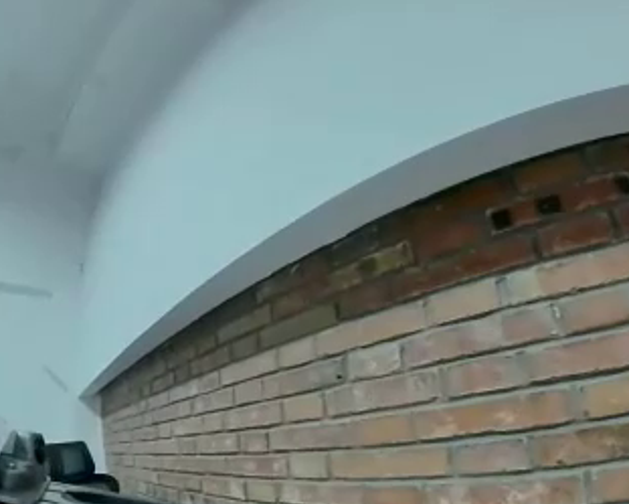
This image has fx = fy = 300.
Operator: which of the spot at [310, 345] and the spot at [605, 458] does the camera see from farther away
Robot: That would be the spot at [310, 345].
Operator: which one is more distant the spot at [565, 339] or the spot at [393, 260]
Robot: The spot at [393, 260], by depth.
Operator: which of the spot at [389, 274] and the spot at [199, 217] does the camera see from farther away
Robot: Probably the spot at [199, 217].
